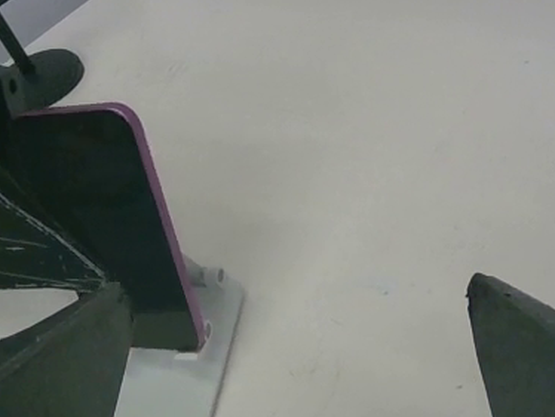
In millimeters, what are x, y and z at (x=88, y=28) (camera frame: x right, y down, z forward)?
(-245, -233, 770)

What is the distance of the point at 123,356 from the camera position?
0.14 m

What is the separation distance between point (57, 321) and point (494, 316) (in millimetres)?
93

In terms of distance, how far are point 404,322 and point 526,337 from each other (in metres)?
0.25

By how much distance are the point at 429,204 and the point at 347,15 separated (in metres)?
0.30

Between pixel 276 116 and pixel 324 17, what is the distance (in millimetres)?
176

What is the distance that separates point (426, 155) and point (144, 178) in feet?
0.81

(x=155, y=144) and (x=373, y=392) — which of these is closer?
(x=373, y=392)

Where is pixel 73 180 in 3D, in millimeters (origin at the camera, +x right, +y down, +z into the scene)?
(-104, -14, 302)

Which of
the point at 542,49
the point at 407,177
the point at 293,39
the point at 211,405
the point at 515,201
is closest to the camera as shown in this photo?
the point at 211,405

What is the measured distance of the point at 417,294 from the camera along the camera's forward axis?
36.5 centimetres

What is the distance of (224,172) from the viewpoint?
1.629ft

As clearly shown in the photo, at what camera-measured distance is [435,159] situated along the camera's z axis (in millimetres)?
444

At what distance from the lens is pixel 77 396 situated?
0.376ft

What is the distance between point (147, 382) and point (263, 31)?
0.42 meters

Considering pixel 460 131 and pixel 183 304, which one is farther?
pixel 460 131

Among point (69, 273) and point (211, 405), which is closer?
point (69, 273)

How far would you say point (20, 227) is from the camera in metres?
0.30

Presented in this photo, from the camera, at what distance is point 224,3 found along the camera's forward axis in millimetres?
726

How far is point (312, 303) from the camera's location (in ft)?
1.25

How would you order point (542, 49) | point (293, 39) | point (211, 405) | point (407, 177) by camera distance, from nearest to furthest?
point (211, 405) → point (407, 177) → point (542, 49) → point (293, 39)

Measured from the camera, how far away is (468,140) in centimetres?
45.0

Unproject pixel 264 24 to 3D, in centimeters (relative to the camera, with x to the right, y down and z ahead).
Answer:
(-1.4, -20.7, 66.0)
